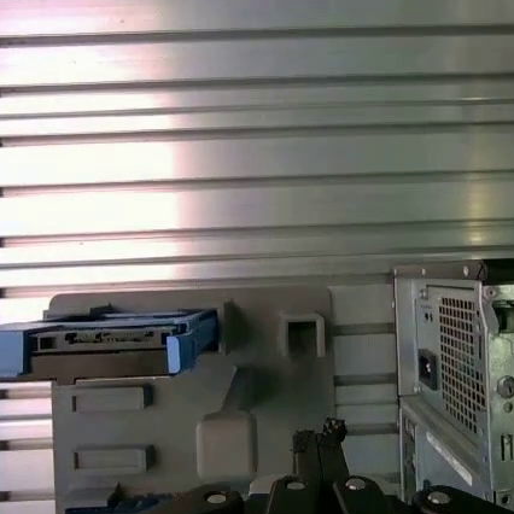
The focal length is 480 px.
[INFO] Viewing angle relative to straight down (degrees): 3
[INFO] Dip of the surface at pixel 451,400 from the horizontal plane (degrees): 89
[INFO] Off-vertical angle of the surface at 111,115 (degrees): 90
